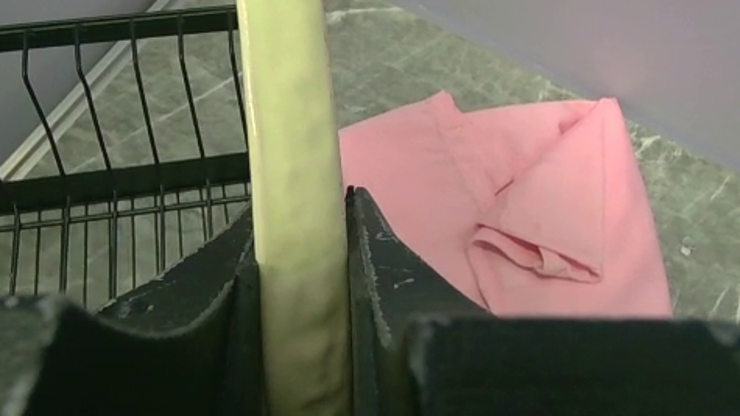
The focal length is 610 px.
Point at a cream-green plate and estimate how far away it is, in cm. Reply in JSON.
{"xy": [285, 137], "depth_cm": 10.2}
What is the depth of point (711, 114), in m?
0.506
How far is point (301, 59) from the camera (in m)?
0.105
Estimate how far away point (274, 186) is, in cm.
10.1
